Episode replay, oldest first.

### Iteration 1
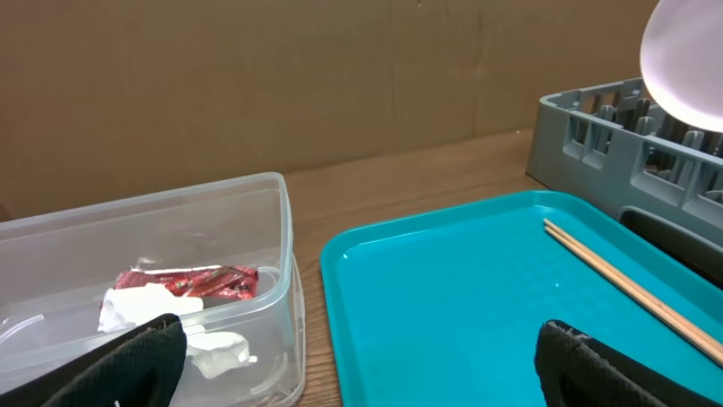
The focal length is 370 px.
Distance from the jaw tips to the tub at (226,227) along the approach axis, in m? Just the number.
0.244

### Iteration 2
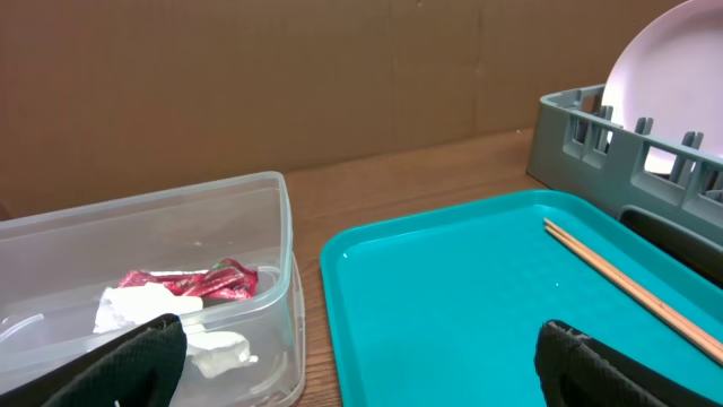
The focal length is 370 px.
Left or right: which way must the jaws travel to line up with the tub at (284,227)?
left
